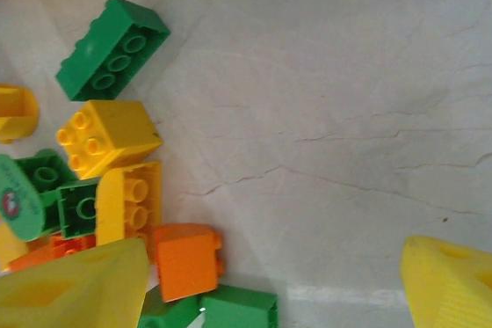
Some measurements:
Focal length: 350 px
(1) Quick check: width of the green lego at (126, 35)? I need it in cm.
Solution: 3.7 centimetres
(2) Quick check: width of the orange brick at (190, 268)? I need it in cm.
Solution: 3.2 centimetres
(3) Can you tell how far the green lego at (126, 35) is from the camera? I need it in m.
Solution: 0.188 metres
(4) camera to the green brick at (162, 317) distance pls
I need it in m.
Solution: 0.170 metres
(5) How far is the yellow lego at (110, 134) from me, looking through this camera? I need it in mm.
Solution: 178 millimetres
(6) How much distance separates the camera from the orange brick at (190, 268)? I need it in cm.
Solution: 18.0 centimetres
